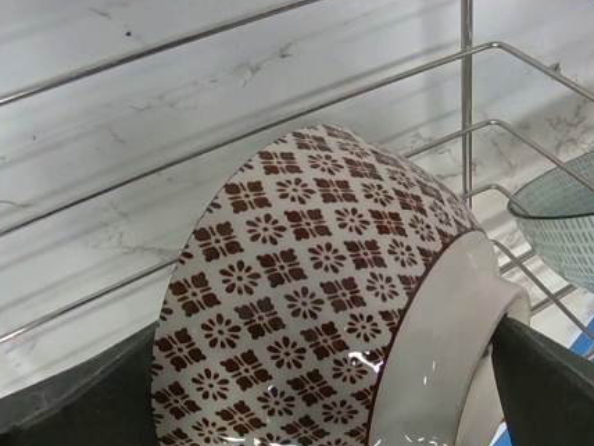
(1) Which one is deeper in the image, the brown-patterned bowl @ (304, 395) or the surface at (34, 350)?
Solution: the surface at (34, 350)
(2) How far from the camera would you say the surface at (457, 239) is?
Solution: 12.1 centimeters
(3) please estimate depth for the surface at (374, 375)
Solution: 10.3 centimeters
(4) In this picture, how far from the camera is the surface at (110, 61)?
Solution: 16.0 centimeters
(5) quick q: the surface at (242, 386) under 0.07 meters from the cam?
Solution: nope
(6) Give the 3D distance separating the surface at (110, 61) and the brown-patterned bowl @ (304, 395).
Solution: 11.1 centimeters
